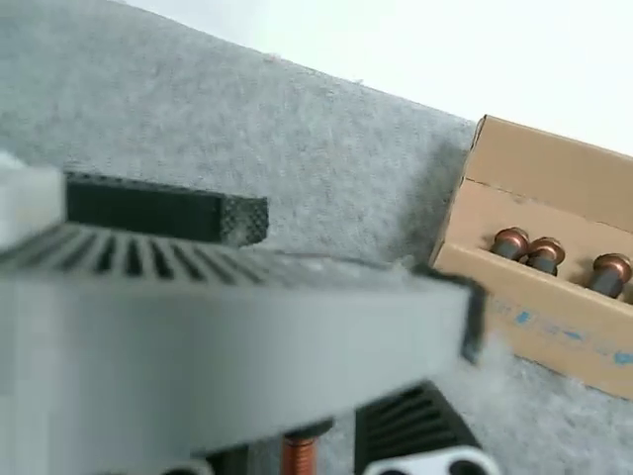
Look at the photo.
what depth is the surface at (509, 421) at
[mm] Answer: 196 mm
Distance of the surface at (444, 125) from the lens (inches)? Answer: 15 in
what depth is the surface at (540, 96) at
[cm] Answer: 38 cm
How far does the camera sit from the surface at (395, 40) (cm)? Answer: 41 cm
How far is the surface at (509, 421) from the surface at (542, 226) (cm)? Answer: 15 cm
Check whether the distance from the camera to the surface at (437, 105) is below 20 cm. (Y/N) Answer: N
